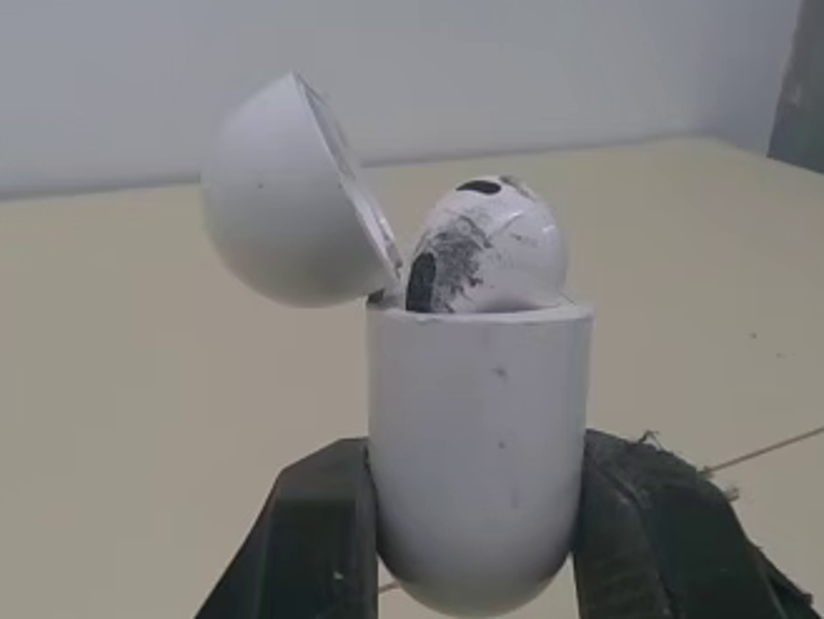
Measured side to side, is the earbud seen at (492, 251) larger than 0.93 inches? Write 1 for yes and 0 for no. -> 0
